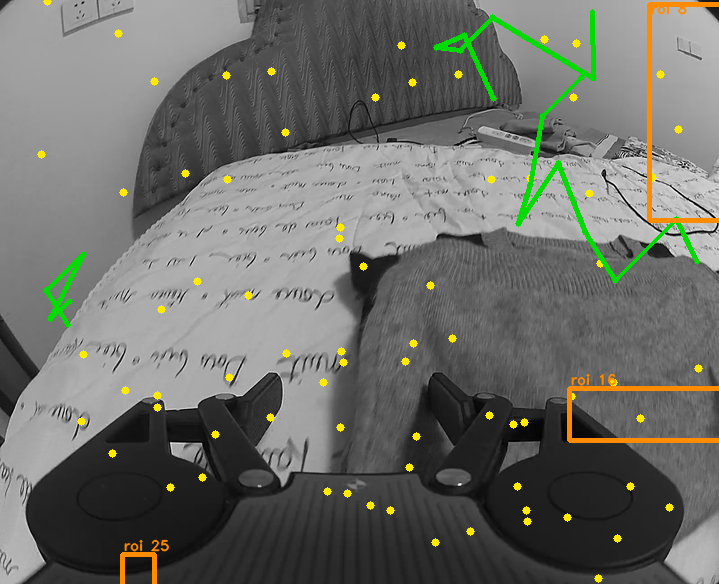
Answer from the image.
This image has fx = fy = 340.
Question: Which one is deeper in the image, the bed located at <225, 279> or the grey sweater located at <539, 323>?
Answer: The bed.

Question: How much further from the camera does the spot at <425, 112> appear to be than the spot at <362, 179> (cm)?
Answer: 66.2cm.

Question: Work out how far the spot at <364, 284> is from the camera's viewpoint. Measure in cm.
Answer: 22.3cm.

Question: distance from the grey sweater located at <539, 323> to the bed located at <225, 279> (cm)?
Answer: 24.8cm.

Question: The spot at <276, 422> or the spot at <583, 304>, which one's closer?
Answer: The spot at <276, 422>.

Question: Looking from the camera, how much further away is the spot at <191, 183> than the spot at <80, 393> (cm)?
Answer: 49.7cm.

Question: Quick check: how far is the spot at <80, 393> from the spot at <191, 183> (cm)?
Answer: 62.3cm.

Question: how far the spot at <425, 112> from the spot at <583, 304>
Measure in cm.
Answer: 116.9cm.

